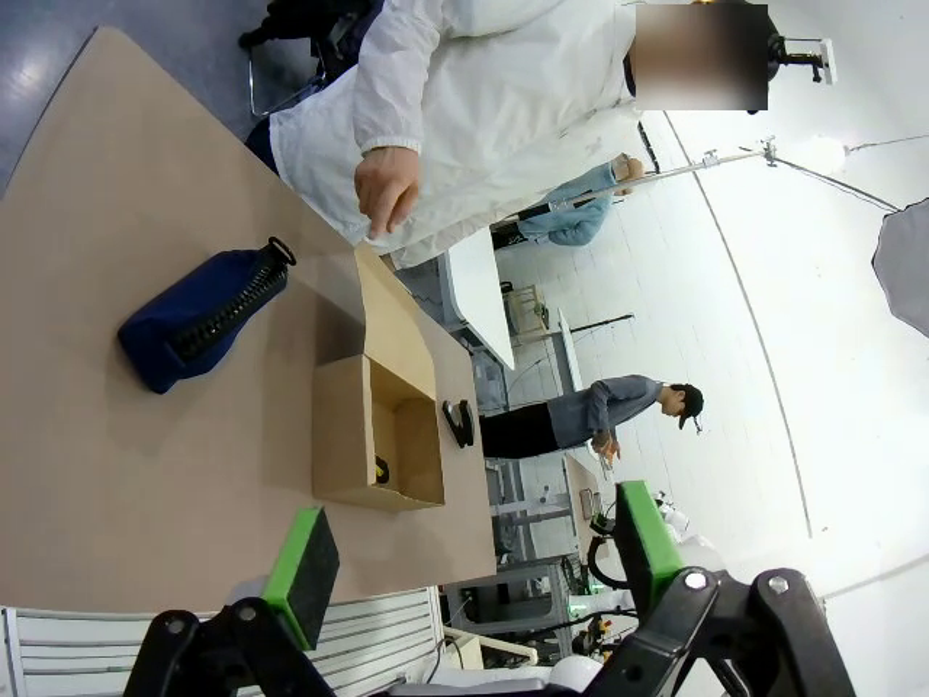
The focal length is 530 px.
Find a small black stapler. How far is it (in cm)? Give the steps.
Pixel: (457, 424)
Endpoints: (455, 402), (463, 448)
Apparent size = √((463 − 455)² + (448 − 402)²) = 47 px
Real size ≈ 10.7 cm
Depth = focal length × real size / apparent size = 530 × 10.7 / 47 = 120.7 cm
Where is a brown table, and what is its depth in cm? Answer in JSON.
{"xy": [118, 479], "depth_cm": 37.5}
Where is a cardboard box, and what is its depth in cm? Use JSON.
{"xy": [341, 430], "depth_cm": 65.9}
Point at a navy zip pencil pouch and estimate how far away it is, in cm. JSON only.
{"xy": [196, 321], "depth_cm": 40.7}
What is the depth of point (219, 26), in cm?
177.3
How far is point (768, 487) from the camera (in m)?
3.64
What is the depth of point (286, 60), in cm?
229.1
